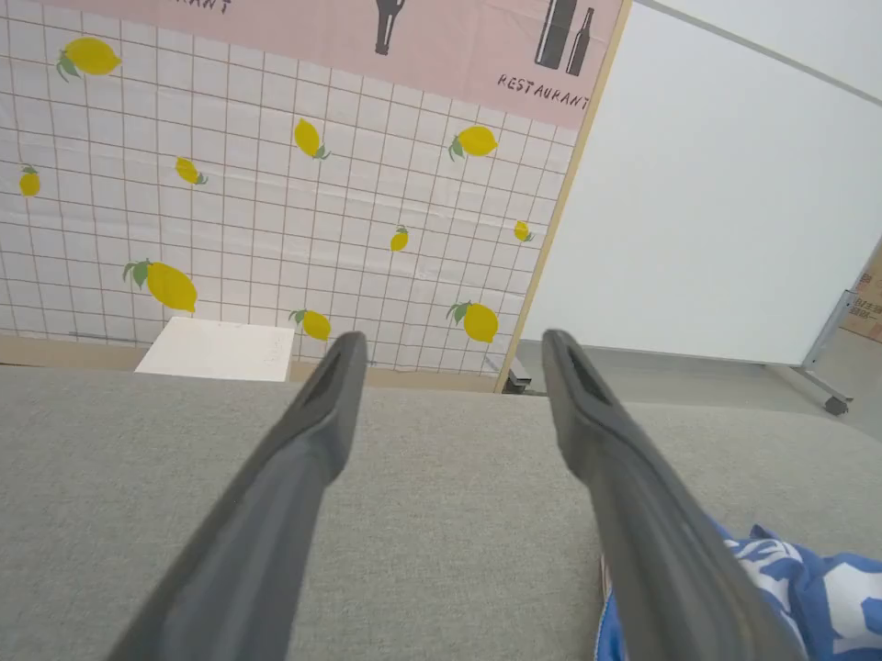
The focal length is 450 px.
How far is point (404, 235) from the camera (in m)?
0.77
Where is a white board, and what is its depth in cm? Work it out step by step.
Position in the image: (749, 166)
Endpoints: (686, 353), (785, 64)
Apparent size = √((785 - 686)² + (353 - 64)²) = 305 px
Actual size ≈ 70.2 cm
Depth = focal length · actual size / apparent size = 450 · 70.2 / 305 = 103.6 cm
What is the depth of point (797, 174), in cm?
103.0
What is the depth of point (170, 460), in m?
0.27
